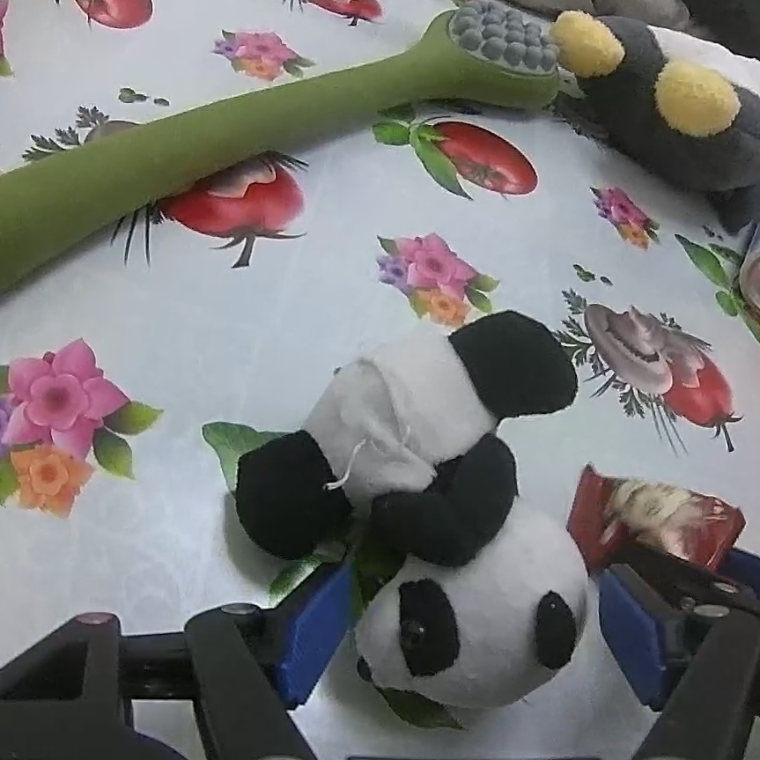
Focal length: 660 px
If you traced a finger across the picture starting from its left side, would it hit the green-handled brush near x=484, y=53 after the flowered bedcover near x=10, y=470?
Yes.

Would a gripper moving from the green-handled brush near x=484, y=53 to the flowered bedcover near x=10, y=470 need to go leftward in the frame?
Yes.

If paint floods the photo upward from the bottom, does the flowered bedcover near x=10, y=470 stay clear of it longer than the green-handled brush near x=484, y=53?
No.

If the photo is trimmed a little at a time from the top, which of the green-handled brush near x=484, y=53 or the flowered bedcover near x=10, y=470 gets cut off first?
The green-handled brush.

